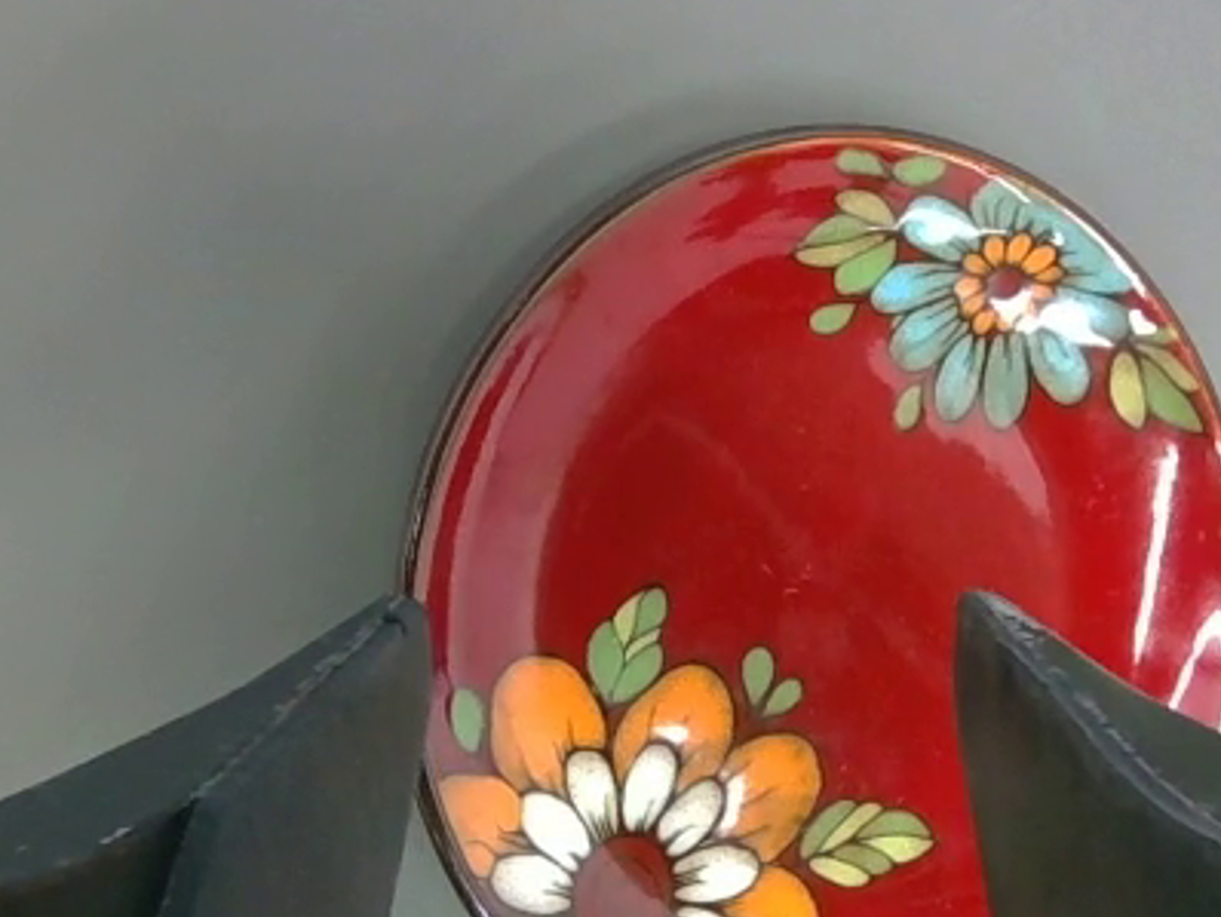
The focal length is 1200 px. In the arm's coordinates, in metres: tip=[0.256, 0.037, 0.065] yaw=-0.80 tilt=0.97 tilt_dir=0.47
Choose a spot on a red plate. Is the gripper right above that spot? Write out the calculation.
Red plate: pixel (842, 378)
Spot straight below the gripper: (578, 601)
Offset right in the picture ≈ 0.045 m
Offset up in the picture ≈ 0.037 m
Picture right, in the arm's axes = (cos(yaw), sin(yaw)) = (cos(-0.80), sin(-0.80)) = (0.697, -0.717)
Picture up, in the arm's axes = (-sin(yaw), cos(yaw)) = (0.717, 0.697)
Move = offset right × picture right + offset up × picture up = 0.045 × (0.697, -0.717) + 0.037 × (0.717, 0.697) = (0.058, -0.006) m
New position = tip + move = (0.256, 0.037) + (0.058, -0.006) = (0.314, 0.031) m
Distance to move = √(0.058² + (-0.006)²) = 0.058 m
Lined up (within 0.02 m)? 0.058 ≥ 0.02, so no
